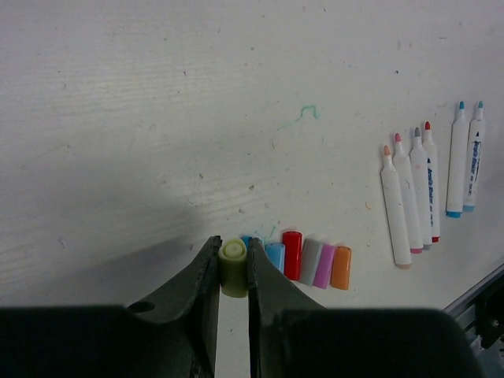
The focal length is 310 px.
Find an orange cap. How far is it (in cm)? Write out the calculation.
Pixel: (340, 277)
Endpoints: (339, 288), (343, 246)
Apparent span = sqrt((343 - 339)^2 + (288 - 246)^2) = 42 px
True span ≈ 3.1 cm
Distance from the camera = focal length * true span / apparent span = 310 * 3.1 / 42 = 22.9 cm
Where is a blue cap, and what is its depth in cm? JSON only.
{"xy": [453, 214], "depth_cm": 30.3}
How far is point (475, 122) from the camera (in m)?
0.31
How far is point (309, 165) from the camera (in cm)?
20.8
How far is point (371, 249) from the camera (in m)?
0.25
